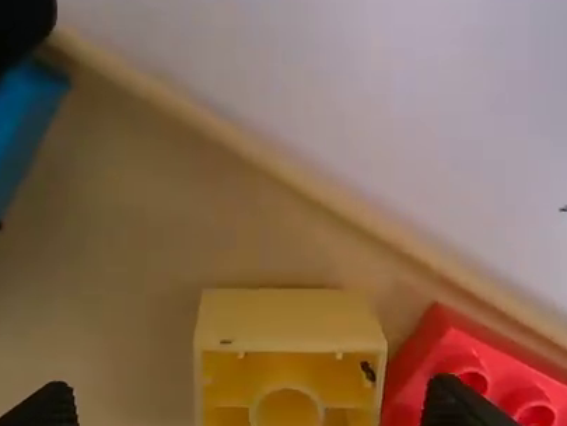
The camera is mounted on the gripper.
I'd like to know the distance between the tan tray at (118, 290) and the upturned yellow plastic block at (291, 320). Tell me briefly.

3.9 centimetres

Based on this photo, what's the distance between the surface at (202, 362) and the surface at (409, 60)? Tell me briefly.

Just about 6.5 centimetres.

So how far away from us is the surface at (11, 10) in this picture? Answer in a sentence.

The depth is 7.1 centimetres.

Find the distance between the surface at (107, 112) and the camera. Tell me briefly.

10.0 centimetres or so.

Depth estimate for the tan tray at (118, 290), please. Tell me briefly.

About 11.3 centimetres from the camera.

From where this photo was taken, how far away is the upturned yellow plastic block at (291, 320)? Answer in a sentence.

The upturned yellow plastic block at (291, 320) sits about 9.9 centimetres away.

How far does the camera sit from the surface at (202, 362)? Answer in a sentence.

The camera is 9.1 centimetres from the surface at (202, 362).

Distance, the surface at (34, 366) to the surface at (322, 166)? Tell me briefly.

roughly 7.8 centimetres

